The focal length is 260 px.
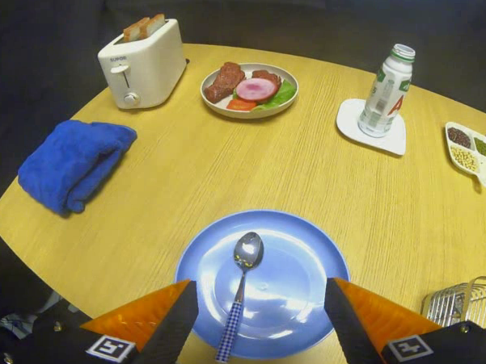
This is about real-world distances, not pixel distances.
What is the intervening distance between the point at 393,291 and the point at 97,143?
18.51 inches

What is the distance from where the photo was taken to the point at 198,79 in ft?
1.86

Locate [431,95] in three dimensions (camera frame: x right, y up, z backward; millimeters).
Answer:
(476, 257, -516)

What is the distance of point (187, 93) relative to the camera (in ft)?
1.75

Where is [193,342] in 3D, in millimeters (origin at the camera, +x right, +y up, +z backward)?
(-61, -204, -240)

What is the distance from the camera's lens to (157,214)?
13.60 inches

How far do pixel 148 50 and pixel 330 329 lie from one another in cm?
53.6

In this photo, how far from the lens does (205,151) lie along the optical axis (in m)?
0.42

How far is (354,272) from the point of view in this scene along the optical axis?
0.921 ft

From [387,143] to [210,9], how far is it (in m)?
0.61

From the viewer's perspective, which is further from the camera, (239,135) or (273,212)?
(239,135)

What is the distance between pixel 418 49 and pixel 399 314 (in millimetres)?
658

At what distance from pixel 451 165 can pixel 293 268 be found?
365mm

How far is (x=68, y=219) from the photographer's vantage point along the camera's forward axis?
348mm

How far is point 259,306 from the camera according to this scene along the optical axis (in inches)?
10.26

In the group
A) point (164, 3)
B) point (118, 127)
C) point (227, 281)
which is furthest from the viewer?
point (164, 3)

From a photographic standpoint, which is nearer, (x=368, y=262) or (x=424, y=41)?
(x=368, y=262)

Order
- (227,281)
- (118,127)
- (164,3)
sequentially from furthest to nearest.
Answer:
1. (164,3)
2. (118,127)
3. (227,281)

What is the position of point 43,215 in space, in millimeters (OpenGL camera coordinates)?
(-342, -65, -353)

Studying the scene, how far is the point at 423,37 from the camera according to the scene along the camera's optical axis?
41.5 centimetres

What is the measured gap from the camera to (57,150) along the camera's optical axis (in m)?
0.37

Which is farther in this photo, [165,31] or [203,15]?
[203,15]

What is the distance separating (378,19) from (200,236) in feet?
2.06
